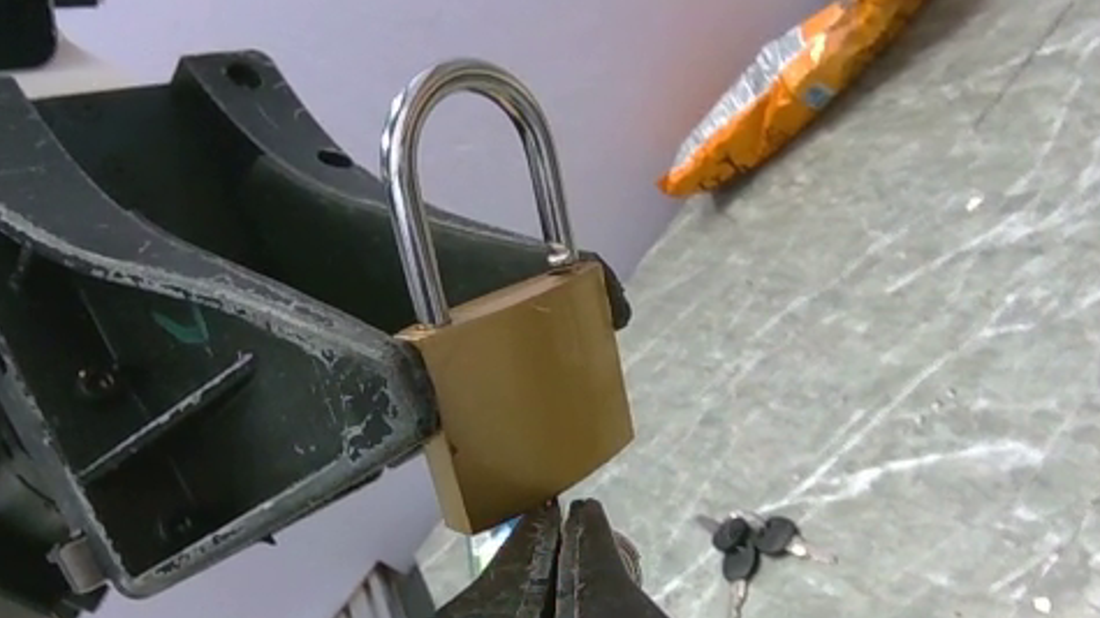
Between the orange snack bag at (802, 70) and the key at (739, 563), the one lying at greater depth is the orange snack bag.
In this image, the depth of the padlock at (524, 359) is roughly 131 mm.
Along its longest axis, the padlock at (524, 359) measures 64 mm.
